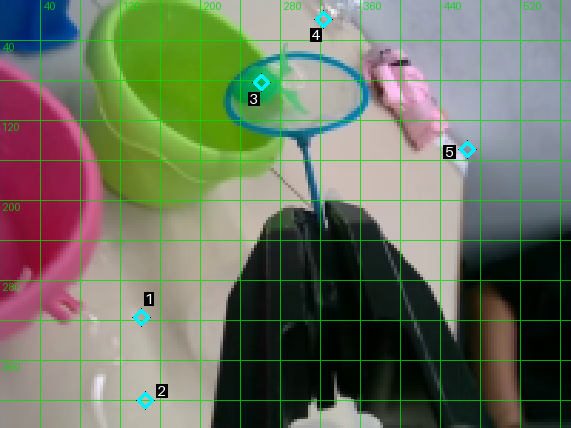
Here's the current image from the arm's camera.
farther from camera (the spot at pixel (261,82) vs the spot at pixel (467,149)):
spot at pixel (467,149)
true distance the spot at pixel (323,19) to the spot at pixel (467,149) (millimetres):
401
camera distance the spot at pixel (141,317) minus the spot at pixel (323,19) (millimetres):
-305
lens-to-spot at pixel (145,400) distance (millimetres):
194
